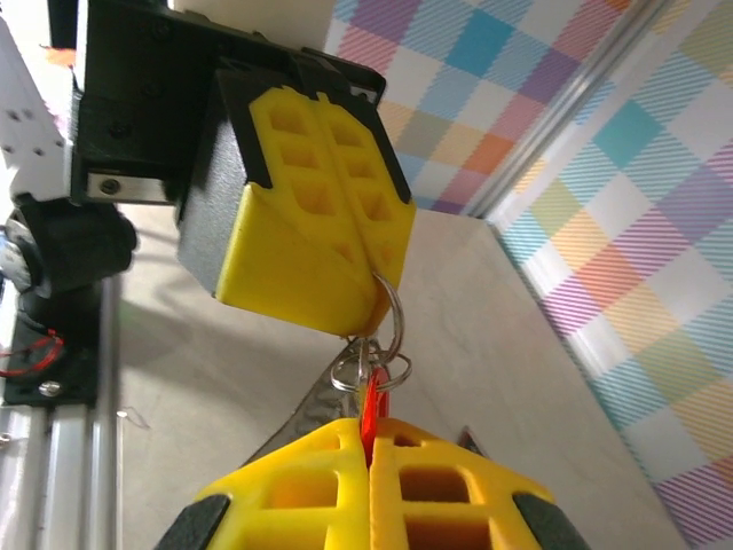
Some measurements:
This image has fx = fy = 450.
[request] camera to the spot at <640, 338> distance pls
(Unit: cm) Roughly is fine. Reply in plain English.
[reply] The spot at <640, 338> sits 72 centimetres from the camera.
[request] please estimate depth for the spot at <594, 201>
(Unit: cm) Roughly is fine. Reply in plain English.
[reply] From where the picture was taken, the spot at <594, 201> is about 80 centimetres away.
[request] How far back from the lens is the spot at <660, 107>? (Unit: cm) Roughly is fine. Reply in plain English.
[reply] The spot at <660, 107> appears at a camera distance of 72 centimetres.
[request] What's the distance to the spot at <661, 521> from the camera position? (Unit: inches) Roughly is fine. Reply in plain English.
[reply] The estimated depth of the spot at <661, 521> from the camera is 25 inches.
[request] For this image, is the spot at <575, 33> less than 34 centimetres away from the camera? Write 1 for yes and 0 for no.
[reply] 0
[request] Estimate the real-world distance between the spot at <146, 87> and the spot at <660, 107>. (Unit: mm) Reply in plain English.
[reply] In the real scene, the spot at <146, 87> and the spot at <660, 107> are separated by 841 millimetres, point to point.
